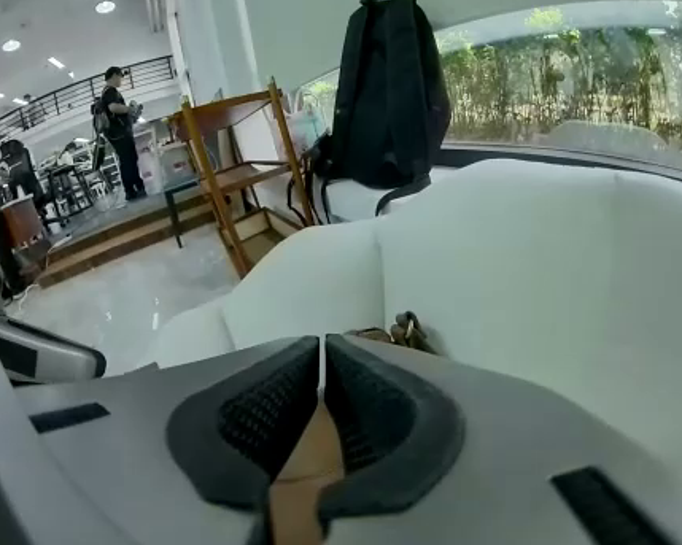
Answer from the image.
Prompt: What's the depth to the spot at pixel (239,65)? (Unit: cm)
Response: 99.3 centimeters

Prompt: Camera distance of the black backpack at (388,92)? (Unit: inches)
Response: 16.3 inches

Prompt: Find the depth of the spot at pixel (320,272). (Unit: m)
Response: 0.300 meters

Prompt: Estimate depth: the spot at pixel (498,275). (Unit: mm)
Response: 194 millimeters

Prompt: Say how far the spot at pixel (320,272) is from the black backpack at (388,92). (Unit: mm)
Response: 413 millimeters

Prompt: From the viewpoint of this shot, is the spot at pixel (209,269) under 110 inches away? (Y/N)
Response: Y

